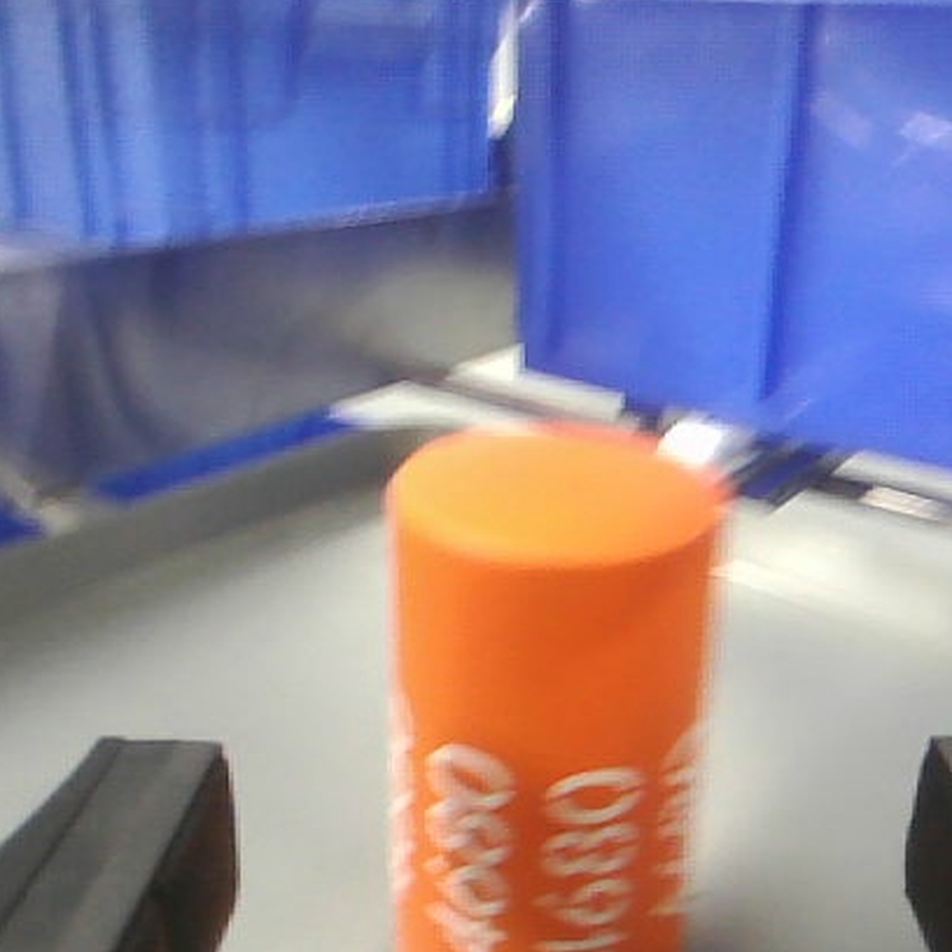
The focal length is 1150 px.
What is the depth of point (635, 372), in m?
0.466
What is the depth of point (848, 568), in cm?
30.9
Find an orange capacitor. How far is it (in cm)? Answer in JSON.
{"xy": [551, 736], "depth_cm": 14.8}
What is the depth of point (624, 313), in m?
0.460
